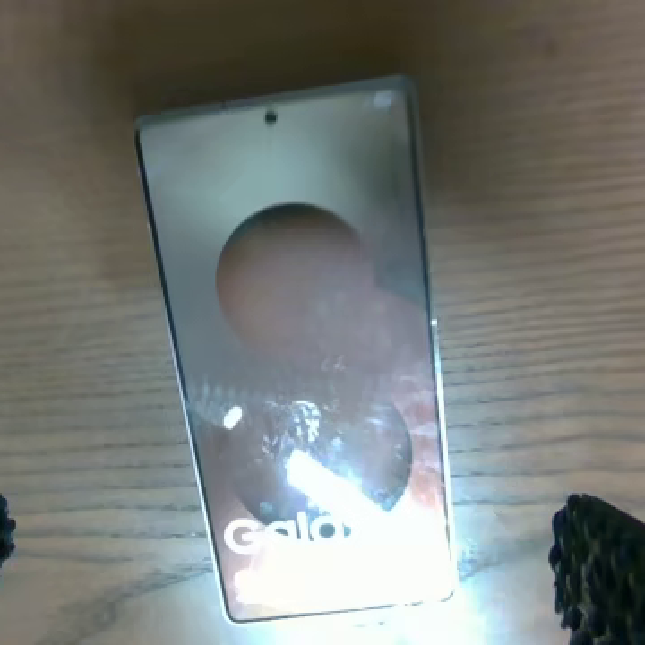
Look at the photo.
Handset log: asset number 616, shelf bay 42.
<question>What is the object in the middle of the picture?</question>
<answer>It's a smartphone lying flat with its screen facing up.</answer>
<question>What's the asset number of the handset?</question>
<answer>Asset number 616</answer>
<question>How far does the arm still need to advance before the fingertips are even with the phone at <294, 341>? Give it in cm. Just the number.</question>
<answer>7.1</answer>
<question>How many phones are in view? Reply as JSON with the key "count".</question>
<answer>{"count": 1}</answer>
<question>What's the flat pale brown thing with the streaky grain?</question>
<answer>It's a wooden surface, likely a tabletop.</answer>
